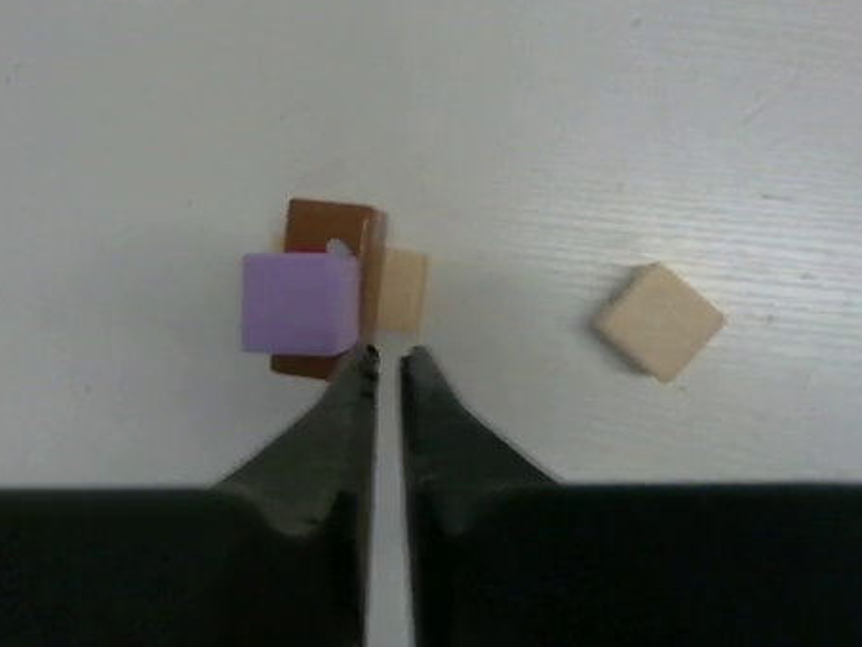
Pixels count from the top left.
Measuring each object's horizontal distance from the right edge of the image, which is farther, the dark brown block at (x=316, y=219) or the pale tan block at (x=659, y=322)?
The dark brown block
If a line-scan sensor read this frame column by column starting from the left edge, which would it capture first, the pale tan block at (x=659, y=322) or the purple cube at (x=299, y=295)?
The purple cube
If the camera pans left, does the purple cube at (x=299, y=295) leave the frame earlier or later than whatever is at the centre right now?
Later
If y counts upward from the bottom of the image, does min(y of the dark brown block at (x=316, y=219), y of the pale tan block at (x=659, y=322)) equal the y of the dark brown block at (x=316, y=219)?
No
